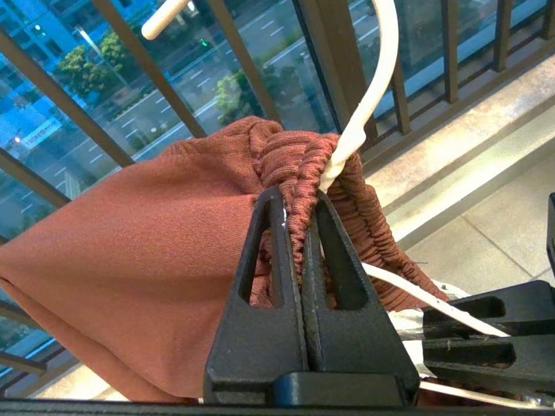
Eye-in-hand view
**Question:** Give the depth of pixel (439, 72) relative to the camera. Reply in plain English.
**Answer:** Around 92.8 cm.

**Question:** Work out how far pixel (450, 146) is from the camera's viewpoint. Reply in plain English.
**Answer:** Roughly 96.4 cm.

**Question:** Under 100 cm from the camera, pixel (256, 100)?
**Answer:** Yes.

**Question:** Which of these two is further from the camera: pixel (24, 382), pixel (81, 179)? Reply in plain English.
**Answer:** Probably pixel (24, 382).

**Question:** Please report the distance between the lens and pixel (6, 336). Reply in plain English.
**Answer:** I'd say 80.0 cm.

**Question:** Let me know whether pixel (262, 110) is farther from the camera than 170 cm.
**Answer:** No.

